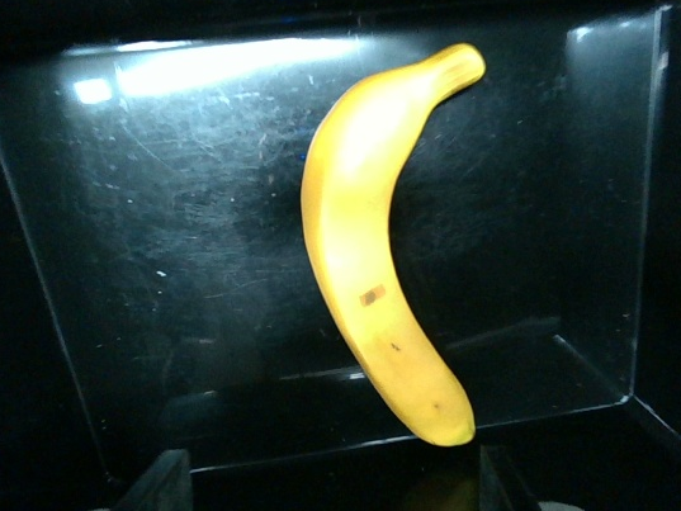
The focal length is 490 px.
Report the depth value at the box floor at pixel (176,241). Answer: 0.236 meters.
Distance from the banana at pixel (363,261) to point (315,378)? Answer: 0.086 meters.
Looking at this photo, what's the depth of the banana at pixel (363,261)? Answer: 0.207 meters.
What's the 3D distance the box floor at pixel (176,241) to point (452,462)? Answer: 0.180 meters.
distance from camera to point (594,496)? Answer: 0.221 meters.
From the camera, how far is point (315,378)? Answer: 0.260 meters.
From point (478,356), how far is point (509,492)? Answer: 0.151 meters.
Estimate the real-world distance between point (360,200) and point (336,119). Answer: 0.035 meters.
